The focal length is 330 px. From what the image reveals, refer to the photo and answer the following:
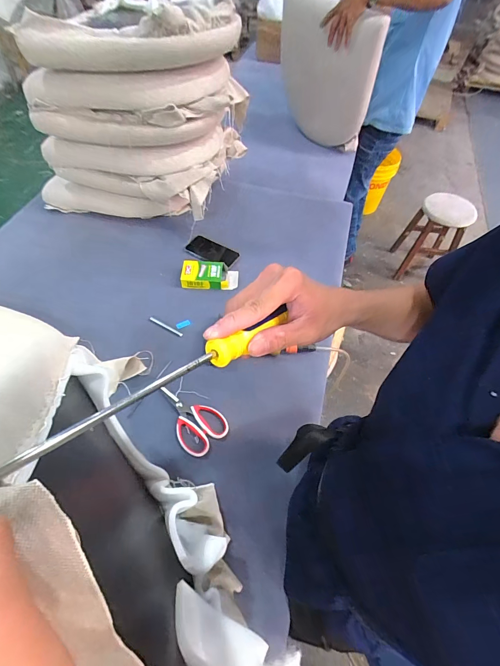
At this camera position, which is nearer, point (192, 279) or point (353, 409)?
point (192, 279)

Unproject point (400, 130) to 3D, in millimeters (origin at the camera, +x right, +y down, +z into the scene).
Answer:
(615, -826, 1371)

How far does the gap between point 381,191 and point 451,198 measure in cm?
56.3

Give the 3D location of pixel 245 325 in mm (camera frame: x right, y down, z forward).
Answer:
(-4, -5, 263)

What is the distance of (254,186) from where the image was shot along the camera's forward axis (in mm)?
1160

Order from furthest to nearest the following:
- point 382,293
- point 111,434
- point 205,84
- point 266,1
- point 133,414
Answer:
point 266,1, point 205,84, point 133,414, point 111,434, point 382,293

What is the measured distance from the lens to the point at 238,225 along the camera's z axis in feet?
3.437

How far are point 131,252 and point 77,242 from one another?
186 millimetres

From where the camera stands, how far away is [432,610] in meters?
0.226

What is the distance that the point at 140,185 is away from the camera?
957 mm

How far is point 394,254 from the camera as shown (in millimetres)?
2020

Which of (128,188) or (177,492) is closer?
(177,492)

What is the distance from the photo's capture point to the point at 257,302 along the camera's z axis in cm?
26.7

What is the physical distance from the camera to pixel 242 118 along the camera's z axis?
107.3 cm

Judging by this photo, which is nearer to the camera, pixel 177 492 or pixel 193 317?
pixel 177 492

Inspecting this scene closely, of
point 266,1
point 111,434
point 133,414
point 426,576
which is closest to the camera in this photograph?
point 426,576

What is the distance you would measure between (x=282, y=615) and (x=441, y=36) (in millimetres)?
1675

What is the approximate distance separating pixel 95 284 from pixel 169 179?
35.8cm

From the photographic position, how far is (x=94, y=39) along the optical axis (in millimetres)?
735

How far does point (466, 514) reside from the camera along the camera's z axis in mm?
218

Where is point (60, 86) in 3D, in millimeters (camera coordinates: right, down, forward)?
(-464, -603, 818)

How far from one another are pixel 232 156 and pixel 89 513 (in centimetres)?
102.5

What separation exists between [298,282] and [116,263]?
83.2cm
